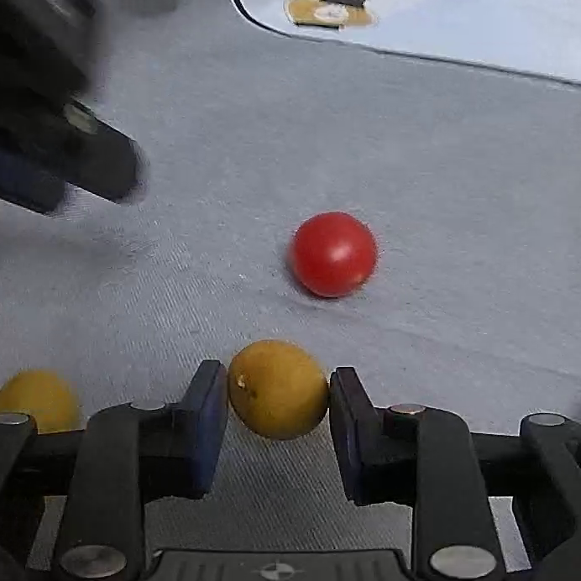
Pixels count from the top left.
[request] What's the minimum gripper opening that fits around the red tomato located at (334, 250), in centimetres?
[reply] 3.1
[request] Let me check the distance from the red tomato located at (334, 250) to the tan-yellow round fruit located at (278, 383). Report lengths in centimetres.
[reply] 9.7
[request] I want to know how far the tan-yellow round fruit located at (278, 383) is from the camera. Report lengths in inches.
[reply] 5.2
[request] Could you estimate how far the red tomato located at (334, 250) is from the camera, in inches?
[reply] 8.8
